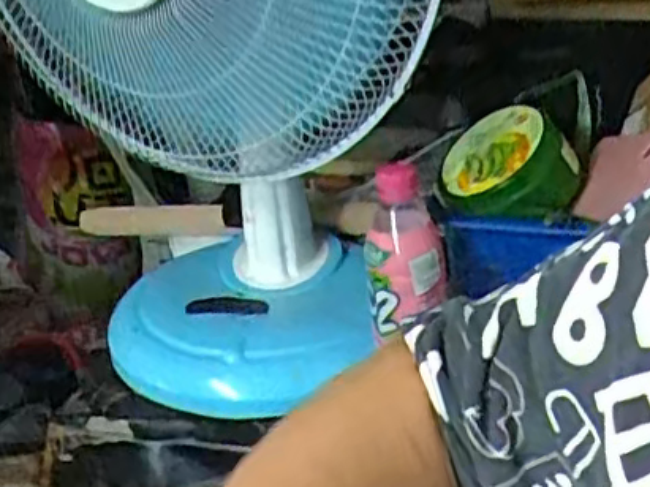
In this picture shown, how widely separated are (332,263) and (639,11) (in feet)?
1.19

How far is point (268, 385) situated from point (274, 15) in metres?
0.31

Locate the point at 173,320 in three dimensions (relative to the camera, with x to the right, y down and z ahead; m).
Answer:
(-0.134, 0.068, 0.790)

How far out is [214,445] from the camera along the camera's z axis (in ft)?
2.40

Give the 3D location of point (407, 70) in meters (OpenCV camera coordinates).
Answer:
(0.055, -0.116, 0.590)

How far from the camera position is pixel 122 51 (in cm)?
65.4

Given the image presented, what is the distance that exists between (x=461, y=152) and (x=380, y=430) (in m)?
0.42

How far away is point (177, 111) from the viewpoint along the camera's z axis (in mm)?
711

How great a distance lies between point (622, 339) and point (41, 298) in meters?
2.02

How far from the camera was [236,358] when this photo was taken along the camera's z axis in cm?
73.3

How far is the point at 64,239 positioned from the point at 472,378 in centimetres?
186.2

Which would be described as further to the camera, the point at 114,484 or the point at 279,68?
the point at 114,484

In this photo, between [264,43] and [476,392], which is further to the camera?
[264,43]

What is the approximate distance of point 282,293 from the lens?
830 mm

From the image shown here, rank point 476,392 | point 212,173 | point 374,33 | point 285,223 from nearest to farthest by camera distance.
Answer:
1. point 476,392
2. point 374,33
3. point 212,173
4. point 285,223

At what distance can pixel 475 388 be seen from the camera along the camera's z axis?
337mm

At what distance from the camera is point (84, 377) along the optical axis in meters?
1.04

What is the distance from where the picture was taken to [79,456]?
0.75 meters

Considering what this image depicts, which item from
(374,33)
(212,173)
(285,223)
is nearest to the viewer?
(374,33)

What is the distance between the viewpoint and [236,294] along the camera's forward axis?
0.85 meters

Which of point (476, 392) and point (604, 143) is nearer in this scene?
point (476, 392)

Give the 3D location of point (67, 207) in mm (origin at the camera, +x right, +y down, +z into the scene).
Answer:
(-584, -81, 2032)

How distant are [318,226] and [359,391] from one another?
57.9 cm
